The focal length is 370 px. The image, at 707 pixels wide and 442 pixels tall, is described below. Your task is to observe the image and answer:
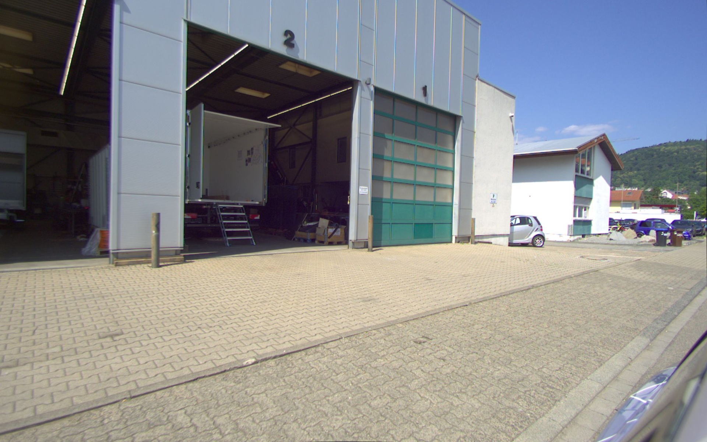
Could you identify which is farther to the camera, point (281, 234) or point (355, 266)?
point (281, 234)

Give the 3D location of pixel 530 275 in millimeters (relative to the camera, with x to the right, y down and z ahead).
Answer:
(4108, 1282, 8287)

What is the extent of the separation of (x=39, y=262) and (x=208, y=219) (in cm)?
585

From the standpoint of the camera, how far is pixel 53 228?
14.5m

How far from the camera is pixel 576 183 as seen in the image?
73.2ft

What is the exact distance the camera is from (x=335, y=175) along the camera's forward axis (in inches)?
847

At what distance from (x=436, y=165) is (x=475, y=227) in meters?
2.81

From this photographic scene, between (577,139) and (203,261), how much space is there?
25.0m

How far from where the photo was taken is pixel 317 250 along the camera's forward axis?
1007 centimetres

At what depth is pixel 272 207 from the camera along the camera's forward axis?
49.5ft

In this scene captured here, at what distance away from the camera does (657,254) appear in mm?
14550

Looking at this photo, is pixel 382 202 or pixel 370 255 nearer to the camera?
pixel 370 255

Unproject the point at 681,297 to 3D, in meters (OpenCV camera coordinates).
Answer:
(6.54, 1.52, 7.18)

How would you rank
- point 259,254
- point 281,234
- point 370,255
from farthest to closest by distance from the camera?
point 281,234 > point 370,255 > point 259,254

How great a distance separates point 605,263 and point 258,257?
1048 cm

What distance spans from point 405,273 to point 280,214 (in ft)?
26.4

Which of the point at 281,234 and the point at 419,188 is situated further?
the point at 281,234

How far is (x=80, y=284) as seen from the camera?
5379mm

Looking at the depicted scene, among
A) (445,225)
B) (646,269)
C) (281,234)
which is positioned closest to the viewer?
(646,269)

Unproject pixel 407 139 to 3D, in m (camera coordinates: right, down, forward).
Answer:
(1.97, -2.50, 12.33)

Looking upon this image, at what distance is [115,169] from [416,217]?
29.7 ft

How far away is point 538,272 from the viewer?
8734mm

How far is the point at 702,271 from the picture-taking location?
10802mm
